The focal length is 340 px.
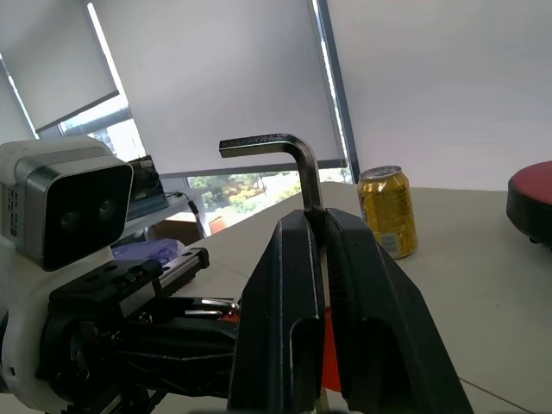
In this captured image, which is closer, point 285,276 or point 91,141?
point 285,276

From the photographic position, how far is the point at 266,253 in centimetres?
7.8

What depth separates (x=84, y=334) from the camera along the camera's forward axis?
0.12 m

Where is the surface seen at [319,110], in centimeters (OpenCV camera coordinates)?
(13.6, -27.9, 99.6)

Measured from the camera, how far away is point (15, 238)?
4.78 inches

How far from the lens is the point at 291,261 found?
0.07 metres

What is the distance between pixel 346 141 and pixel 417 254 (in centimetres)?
59.1

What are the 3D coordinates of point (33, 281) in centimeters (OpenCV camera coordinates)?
(-9.0, 2.8, 12.6)

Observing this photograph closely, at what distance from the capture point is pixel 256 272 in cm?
7.4

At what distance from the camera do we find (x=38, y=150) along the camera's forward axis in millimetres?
115

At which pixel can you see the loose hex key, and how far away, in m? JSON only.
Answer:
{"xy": [276, 142], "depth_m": 0.106}

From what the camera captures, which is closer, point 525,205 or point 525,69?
point 525,205

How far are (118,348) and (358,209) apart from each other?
55.5 centimetres

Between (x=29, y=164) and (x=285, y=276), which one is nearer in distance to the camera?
(x=285, y=276)

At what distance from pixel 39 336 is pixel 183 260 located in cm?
6.8

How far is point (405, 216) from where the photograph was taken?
428 millimetres

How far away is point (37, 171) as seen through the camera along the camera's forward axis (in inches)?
4.32
